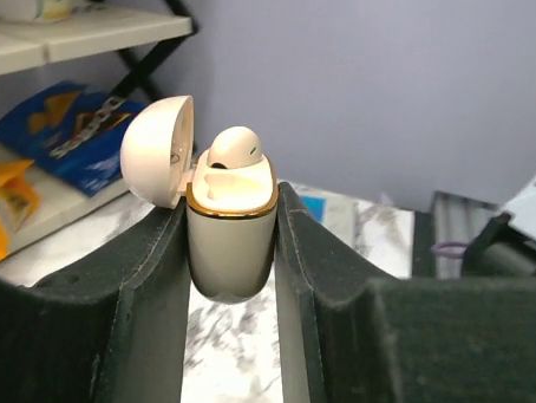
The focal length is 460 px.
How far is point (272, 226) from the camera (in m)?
0.118
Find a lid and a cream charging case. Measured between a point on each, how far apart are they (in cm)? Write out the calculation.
Lid: pixel (155, 151), depth ≈ 10.8 cm
Cream charging case: pixel (231, 202), depth ≈ 11.4 cm
Gap across the image ≈ 2.2 cm
Depth gap = 11.4 − 10.8 = 0.6 cm
Total distance = √(gap across the image² + depth gap²) = √(2.2² + 0.6²) = 2.3 cm
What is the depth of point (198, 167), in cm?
12.6
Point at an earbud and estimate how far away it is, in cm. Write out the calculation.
Location: (236, 148)
Opposite edges: (210, 147), (261, 147)
Span in pixels = 261 − 210 = 51 px
Actual span ≈ 1.4 cm
Distance from the camera = focal length × actual span ÷ span in pixels = 460 × 1.4 ÷ 51 = 12.6 cm
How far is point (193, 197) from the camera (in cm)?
11.5
